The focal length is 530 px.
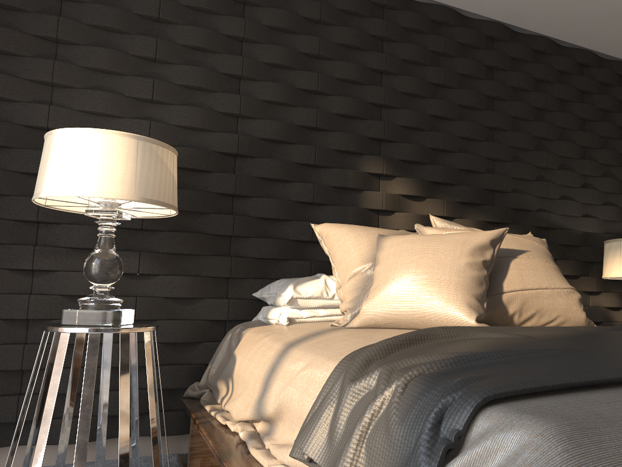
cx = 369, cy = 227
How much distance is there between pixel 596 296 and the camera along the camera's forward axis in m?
3.60

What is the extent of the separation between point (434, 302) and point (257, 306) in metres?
1.15

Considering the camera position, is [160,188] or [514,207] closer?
[160,188]

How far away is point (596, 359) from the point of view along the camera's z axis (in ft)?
3.40

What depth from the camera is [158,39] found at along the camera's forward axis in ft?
8.16

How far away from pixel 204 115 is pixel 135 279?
2.70 feet

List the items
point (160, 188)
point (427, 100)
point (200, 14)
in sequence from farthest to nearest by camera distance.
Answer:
point (427, 100) > point (200, 14) > point (160, 188)

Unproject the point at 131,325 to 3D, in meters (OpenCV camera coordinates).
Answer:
(-0.83, 0.34, 1.87)

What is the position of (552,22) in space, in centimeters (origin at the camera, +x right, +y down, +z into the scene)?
(118, -132, 343)

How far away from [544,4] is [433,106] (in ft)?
3.05

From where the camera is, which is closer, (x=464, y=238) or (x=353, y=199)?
(x=464, y=238)

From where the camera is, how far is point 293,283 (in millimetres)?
2233

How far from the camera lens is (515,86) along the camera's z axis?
3.44 m

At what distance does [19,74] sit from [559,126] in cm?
306

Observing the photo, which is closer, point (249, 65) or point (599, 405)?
point (599, 405)

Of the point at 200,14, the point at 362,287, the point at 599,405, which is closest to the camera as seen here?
the point at 599,405

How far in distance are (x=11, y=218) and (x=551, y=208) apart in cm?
296

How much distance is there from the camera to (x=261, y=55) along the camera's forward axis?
272 centimetres

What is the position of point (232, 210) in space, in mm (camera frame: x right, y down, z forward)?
(-669, -88, 2602)

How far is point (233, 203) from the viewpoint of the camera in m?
2.61

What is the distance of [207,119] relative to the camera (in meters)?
2.55

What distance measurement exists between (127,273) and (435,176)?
1.70 m

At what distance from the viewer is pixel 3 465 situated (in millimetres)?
2137
